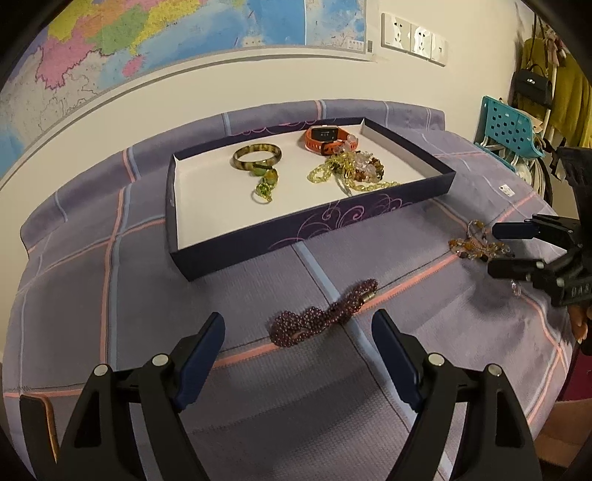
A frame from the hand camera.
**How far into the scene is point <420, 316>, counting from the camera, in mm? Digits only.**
134

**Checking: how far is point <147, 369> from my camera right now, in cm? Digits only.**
6.2

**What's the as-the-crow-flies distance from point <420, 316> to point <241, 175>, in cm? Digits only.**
22.8

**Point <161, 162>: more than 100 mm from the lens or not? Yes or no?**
Yes.

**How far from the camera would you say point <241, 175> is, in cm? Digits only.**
24.3

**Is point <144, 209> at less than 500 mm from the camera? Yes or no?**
Yes.

